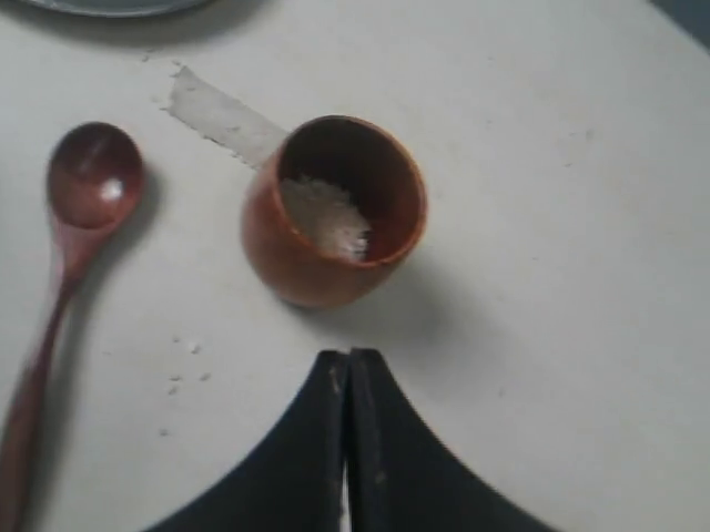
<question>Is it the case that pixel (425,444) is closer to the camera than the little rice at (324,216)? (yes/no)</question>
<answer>Yes</answer>
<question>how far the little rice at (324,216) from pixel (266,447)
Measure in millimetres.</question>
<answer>Best guess: 194 millimetres.</answer>
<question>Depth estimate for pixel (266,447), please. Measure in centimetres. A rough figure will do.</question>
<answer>I'd say 8 centimetres.</answer>
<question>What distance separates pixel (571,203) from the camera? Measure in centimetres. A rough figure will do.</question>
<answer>Roughly 37 centimetres.</answer>
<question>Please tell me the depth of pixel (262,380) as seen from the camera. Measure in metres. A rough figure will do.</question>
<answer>The camera is 0.26 metres from pixel (262,380).</answer>
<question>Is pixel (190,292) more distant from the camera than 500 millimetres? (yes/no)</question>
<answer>No</answer>
